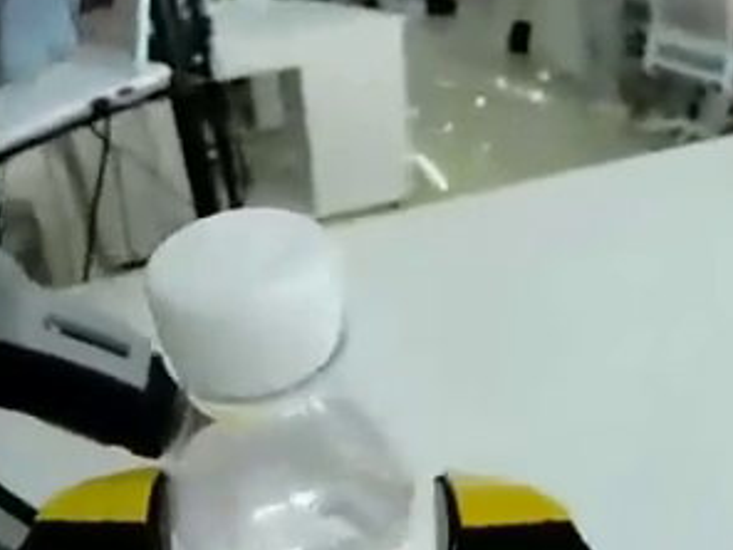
Assess if the surface at (635, 125) is at a larger distance from the camera than the surface at (387, 125).
yes
distance from the surface at (575, 305) to the surface at (664, 110)? No need to be exact.
2.7 m
Checking: how far is the surface at (558, 115) from my camera right now? No need to be exact.
2.9 m
